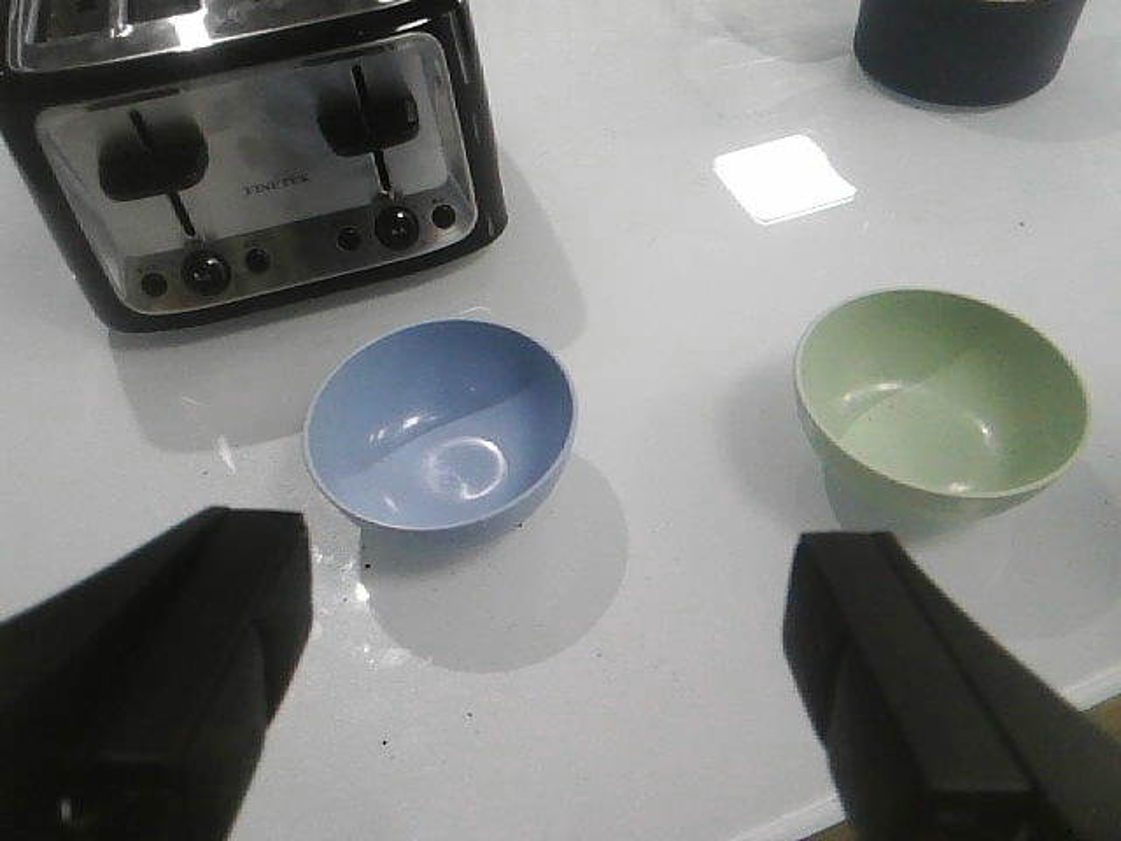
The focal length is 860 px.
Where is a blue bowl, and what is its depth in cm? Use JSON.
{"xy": [442, 428], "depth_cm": 47.7}
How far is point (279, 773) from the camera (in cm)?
36.7
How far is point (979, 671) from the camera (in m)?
0.083
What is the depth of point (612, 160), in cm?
65.1
